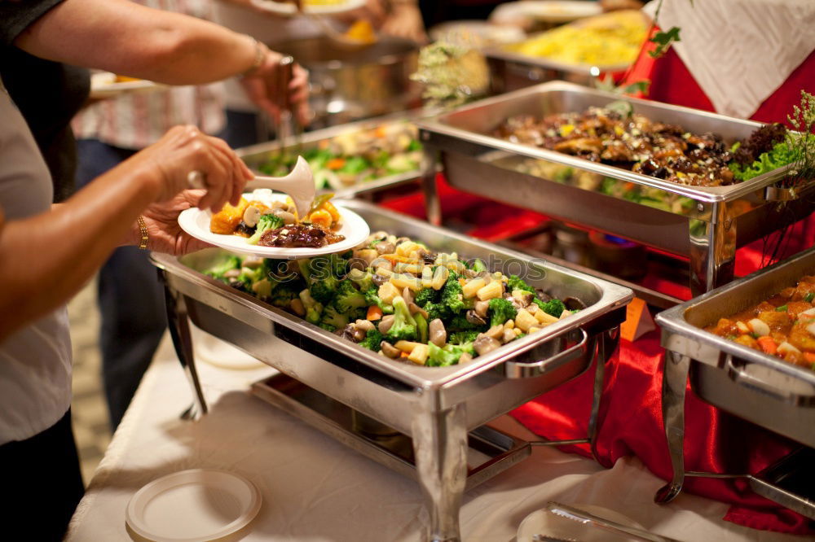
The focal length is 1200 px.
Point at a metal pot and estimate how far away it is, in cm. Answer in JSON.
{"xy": [357, 76], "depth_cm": 240.3}
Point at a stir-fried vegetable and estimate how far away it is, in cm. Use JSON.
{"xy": [402, 298], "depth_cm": 150.1}
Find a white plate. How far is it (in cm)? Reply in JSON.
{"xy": [240, 246], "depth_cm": 148.9}
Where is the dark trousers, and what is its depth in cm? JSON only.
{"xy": [123, 298], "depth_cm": 225.8}
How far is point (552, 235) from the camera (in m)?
1.96
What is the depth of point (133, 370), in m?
2.22
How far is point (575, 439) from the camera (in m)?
1.61
